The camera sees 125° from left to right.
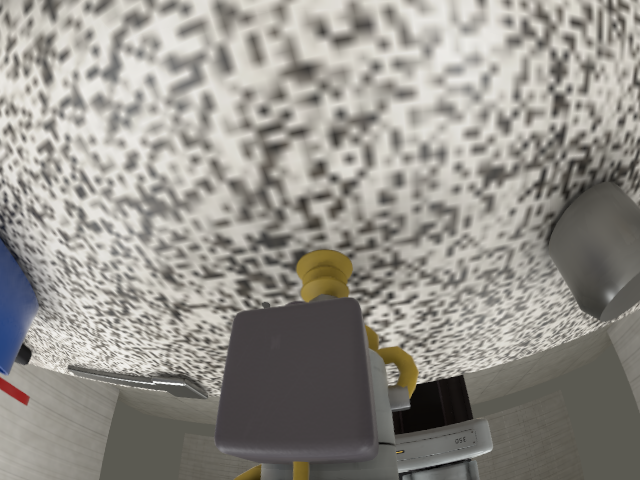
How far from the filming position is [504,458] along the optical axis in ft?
13.069

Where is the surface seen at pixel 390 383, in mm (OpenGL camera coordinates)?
(62, -127, -234)

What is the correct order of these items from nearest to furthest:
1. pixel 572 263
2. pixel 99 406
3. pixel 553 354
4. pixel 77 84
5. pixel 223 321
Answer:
pixel 77 84 → pixel 572 263 → pixel 223 321 → pixel 553 354 → pixel 99 406

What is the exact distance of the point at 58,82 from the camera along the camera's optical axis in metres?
0.065

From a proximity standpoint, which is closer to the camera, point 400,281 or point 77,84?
point 77,84

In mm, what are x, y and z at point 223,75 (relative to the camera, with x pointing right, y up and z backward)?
(-28, 48, -73)

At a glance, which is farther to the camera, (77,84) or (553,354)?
(553,354)

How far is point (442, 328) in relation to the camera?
16.9cm

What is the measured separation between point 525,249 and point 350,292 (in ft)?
0.303

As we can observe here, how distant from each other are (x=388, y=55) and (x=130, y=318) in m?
0.204

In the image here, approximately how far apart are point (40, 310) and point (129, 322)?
0.120 m

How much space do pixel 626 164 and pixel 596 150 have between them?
32 millimetres

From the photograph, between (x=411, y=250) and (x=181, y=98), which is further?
(x=411, y=250)

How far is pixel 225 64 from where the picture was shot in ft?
0.233

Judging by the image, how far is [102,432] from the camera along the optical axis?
9.280 feet

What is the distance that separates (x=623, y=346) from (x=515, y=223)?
4462 millimetres

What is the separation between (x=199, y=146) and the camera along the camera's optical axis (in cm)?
8.9

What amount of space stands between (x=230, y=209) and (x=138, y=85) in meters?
0.057

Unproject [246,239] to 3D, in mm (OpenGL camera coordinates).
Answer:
(-30, 0, -117)

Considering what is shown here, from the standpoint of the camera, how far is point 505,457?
3991 mm

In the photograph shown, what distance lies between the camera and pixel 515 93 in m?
0.074

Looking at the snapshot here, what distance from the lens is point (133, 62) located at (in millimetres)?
67

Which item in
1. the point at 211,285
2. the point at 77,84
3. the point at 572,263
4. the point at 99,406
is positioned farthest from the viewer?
the point at 99,406
